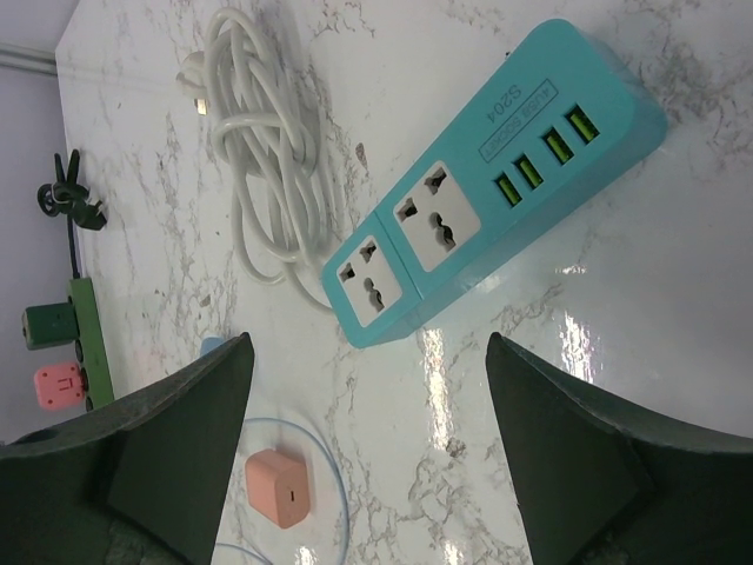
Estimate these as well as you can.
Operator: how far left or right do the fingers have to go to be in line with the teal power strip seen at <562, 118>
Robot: right: 0.062 m
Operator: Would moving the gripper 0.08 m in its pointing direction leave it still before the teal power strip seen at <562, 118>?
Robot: no
